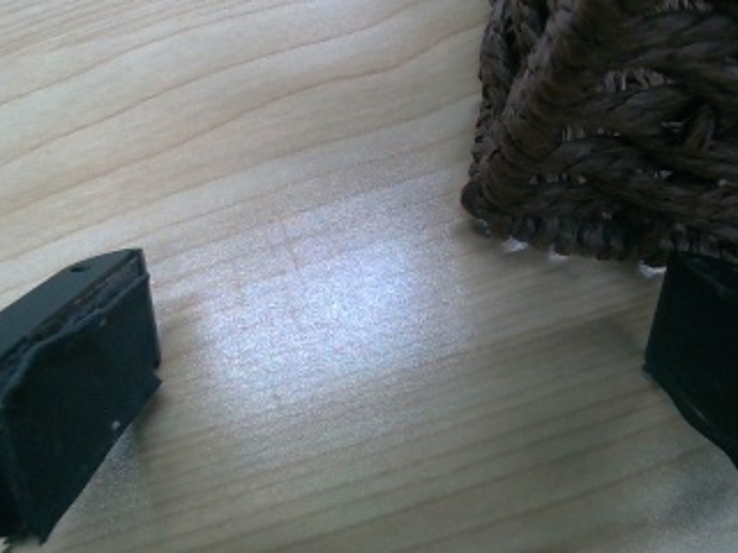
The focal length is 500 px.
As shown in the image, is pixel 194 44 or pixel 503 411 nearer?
pixel 503 411

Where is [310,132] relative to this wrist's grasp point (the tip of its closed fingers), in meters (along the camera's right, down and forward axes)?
(-0.024, -0.035, 0.002)

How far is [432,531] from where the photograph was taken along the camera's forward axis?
0.282ft

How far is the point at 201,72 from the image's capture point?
0.119 metres

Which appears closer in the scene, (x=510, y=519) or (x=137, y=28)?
(x=510, y=519)

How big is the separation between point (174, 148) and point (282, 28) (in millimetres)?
42

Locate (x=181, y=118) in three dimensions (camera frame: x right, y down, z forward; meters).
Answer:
(-0.043, -0.036, 0.115)

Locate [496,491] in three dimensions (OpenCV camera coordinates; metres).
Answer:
(0.023, 0.038, 0.088)

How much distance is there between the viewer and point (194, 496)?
87 millimetres

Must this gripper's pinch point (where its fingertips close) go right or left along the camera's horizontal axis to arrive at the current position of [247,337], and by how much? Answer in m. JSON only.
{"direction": "left", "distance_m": 0.034}

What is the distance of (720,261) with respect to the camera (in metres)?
0.076

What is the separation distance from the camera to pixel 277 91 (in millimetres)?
118

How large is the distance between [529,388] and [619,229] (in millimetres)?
33

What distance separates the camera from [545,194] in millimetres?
82

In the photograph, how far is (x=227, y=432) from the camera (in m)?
0.091

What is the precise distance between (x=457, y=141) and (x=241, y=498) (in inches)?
3.37

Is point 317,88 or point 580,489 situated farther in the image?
point 317,88

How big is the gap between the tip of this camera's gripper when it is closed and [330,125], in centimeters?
4.1

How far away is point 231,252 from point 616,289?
3.11 inches

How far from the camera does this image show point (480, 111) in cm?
10.7

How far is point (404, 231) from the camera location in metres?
0.105

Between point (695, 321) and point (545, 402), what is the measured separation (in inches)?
1.19

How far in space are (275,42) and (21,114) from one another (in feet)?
0.200

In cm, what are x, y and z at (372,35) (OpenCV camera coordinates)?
(0.1, -6.0, 12.4)

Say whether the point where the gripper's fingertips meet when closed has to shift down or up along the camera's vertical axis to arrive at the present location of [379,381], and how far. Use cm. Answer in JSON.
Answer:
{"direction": "down", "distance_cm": 1.8}
